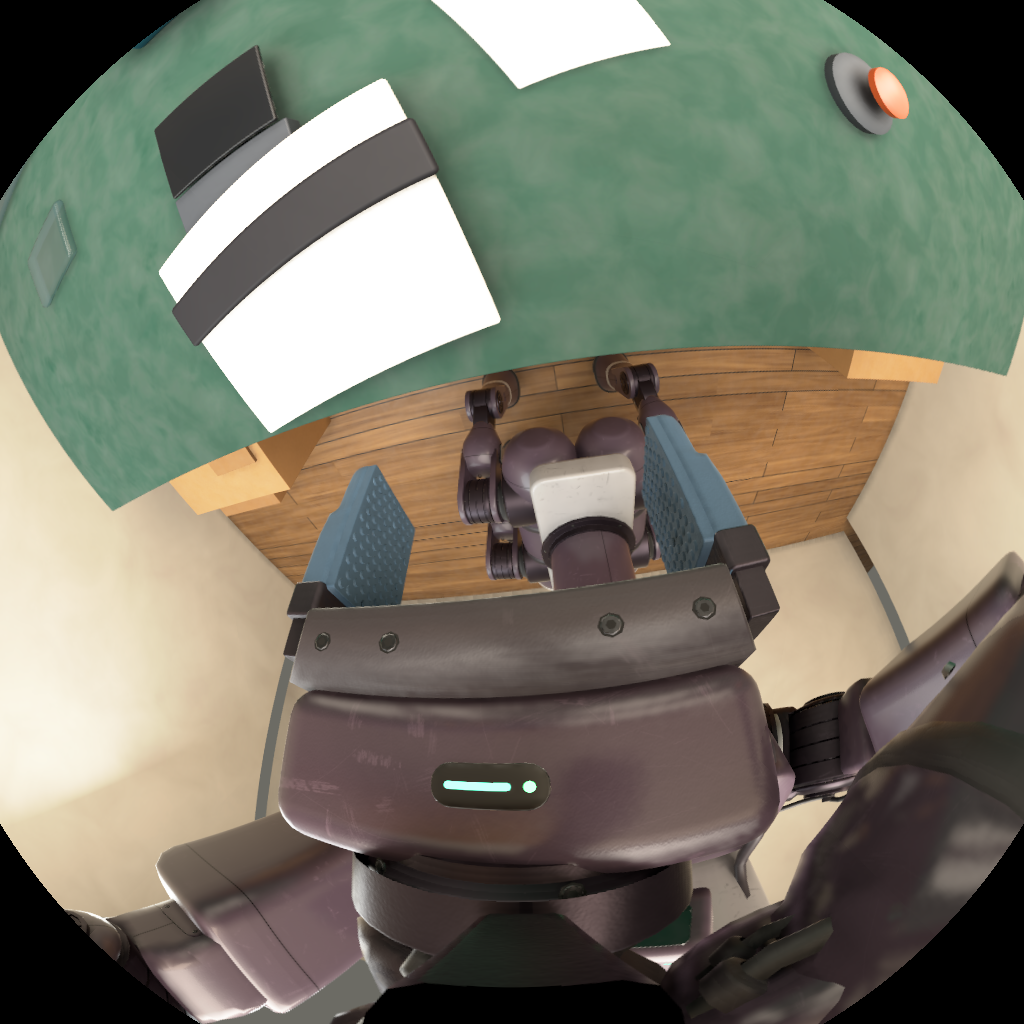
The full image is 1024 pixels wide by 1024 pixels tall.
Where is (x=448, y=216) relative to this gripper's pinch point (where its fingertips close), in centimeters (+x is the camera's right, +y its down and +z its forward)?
(-4.4, -18.8, 5.4)

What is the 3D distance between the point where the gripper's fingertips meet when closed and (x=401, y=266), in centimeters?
19.9

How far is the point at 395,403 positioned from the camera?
1134 millimetres

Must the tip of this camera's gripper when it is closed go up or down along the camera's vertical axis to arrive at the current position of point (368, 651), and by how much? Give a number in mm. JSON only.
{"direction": "down", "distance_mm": 40}

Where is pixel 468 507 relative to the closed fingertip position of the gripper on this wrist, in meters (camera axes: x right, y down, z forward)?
(-0.089, 0.003, 0.597)

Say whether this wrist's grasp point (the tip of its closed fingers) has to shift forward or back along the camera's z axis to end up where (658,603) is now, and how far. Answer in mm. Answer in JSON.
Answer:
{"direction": "back", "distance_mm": 70}

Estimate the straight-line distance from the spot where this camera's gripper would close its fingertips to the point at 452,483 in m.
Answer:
1.300

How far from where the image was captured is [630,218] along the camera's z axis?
0.662 feet

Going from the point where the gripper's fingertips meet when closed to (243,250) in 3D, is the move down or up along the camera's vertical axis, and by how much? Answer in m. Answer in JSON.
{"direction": "up", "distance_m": 0.189}

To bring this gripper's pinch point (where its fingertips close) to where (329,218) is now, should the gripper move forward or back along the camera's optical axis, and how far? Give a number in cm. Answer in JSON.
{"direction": "forward", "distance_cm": 3.8}

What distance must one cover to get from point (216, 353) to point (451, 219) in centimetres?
24.8

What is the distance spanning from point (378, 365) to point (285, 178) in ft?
0.594

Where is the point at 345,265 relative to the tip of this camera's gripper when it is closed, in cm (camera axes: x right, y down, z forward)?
(-12.4, -17.0, 7.3)

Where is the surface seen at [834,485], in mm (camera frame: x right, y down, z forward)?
(1726, -142, 1388)

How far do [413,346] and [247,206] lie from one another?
0.193 m

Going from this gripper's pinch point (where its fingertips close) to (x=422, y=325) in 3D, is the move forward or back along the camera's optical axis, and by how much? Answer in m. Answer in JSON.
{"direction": "forward", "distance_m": 0.115}

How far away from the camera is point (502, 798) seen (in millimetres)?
43

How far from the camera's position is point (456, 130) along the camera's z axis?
0.151 m

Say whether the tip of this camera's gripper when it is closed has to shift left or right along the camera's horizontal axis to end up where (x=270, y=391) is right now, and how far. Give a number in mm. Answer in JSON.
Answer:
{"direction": "left", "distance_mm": 230}

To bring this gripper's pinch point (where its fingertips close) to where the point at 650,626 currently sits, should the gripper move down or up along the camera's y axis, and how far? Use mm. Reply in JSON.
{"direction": "down", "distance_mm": 32}
